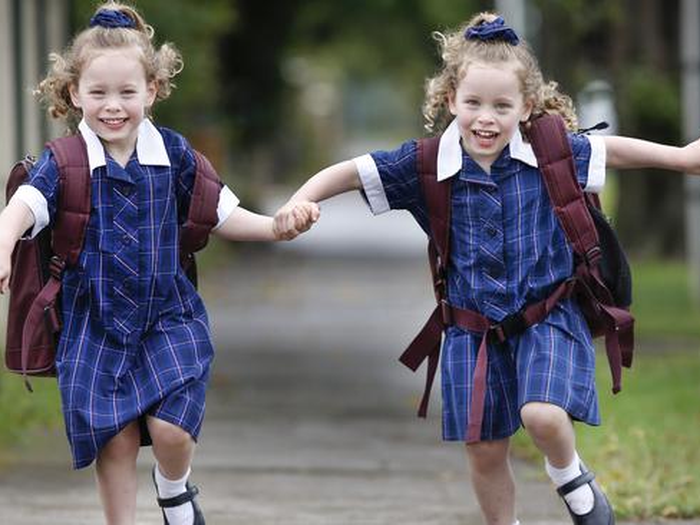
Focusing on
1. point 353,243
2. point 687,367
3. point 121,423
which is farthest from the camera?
point 353,243

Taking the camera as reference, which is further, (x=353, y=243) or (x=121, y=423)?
(x=353, y=243)

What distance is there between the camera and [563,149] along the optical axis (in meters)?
10.0

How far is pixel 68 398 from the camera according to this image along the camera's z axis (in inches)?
379

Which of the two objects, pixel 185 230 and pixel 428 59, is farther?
pixel 428 59

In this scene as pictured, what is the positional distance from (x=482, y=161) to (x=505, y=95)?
0.26m

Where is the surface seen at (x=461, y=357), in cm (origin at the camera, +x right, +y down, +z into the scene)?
(32, 27, 1005)

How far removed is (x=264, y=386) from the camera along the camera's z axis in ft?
68.7

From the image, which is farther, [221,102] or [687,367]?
[221,102]

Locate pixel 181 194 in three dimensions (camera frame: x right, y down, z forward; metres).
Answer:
(-0.48, -0.19, 10.00)

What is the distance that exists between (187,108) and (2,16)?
23.9m

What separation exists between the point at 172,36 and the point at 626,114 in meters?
6.93

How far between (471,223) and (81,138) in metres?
1.13

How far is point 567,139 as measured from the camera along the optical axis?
10.1 metres

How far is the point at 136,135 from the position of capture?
9.82 metres

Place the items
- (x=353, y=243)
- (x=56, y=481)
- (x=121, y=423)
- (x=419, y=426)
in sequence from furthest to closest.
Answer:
(x=353, y=243), (x=419, y=426), (x=56, y=481), (x=121, y=423)

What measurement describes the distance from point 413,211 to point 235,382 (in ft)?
36.2

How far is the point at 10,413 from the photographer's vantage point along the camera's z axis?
1663 centimetres

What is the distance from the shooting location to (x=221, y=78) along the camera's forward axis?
177 ft

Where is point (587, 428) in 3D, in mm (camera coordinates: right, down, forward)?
(1095, 764, 16273)

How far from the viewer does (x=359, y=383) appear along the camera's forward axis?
21407mm

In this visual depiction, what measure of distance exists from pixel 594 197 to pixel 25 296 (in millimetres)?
1713

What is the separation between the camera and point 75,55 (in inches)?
384
